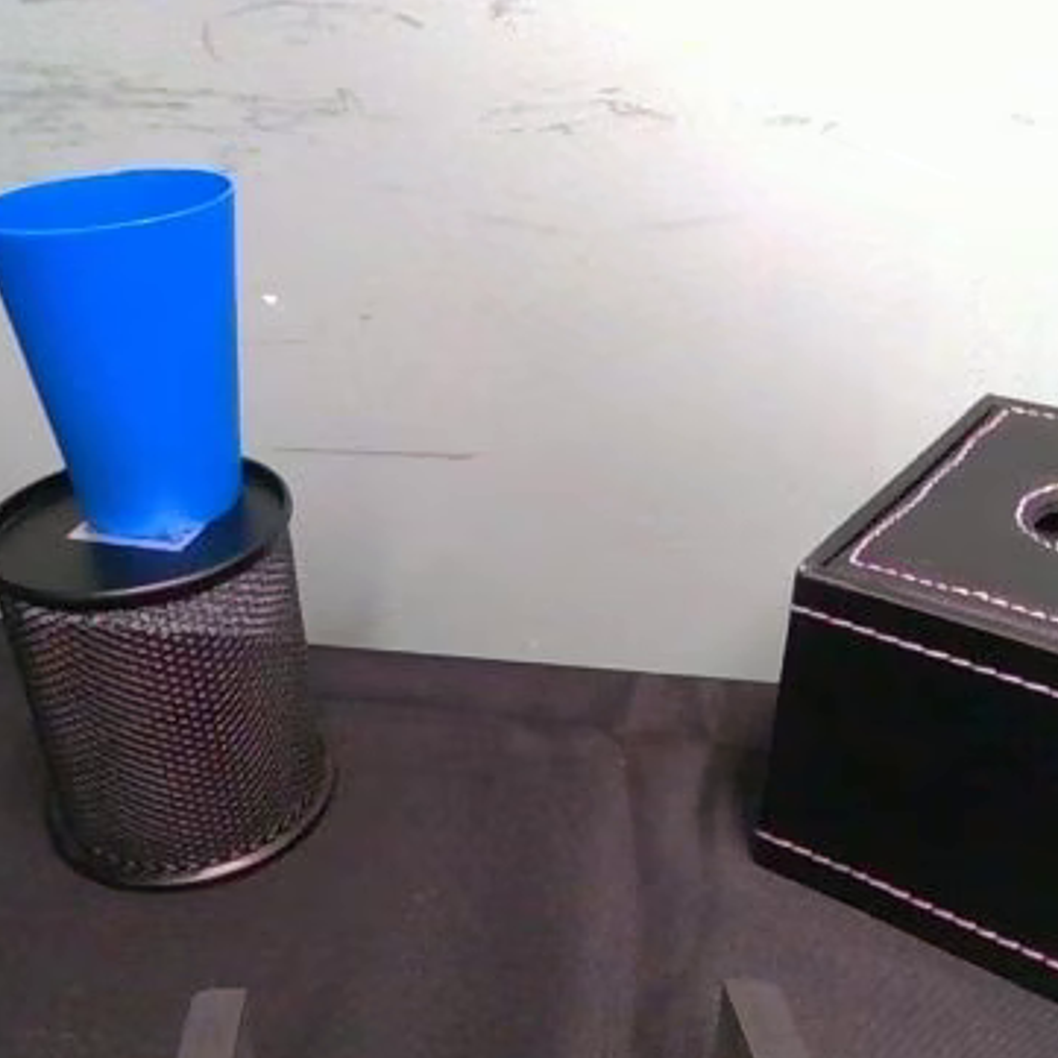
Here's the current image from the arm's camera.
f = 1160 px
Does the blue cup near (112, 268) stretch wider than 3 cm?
Yes.
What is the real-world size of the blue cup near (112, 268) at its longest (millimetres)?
Looks like 94 mm.
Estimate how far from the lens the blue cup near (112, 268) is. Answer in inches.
That's 10.0 in.
